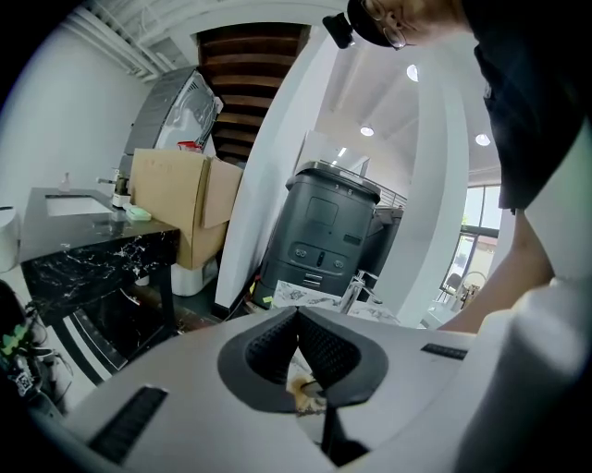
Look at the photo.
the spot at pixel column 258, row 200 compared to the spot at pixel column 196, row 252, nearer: the spot at pixel column 196, row 252
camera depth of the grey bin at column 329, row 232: 29 inches
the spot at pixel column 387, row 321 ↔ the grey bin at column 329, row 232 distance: 19 inches
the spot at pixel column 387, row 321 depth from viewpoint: 16 inches
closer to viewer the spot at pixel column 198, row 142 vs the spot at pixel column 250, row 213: the spot at pixel column 250, row 213
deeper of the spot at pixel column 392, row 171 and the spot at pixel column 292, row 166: the spot at pixel column 392, row 171
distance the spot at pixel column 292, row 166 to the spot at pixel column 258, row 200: 39 inches
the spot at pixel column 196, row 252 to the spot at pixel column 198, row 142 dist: 46 inches
